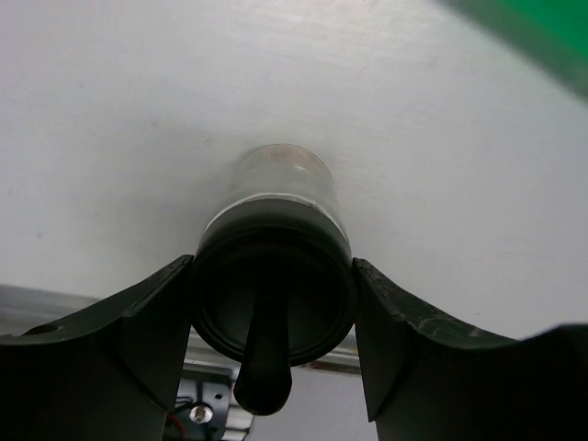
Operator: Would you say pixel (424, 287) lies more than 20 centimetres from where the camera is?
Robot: Yep
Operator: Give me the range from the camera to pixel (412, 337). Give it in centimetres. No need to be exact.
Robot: 7 centimetres
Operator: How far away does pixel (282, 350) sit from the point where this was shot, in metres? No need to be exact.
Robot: 0.10 metres
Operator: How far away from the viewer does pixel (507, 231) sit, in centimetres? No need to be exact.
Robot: 25 centimetres
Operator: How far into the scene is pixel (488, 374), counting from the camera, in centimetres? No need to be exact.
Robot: 5 centimetres
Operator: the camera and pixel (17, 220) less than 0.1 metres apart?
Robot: Nope
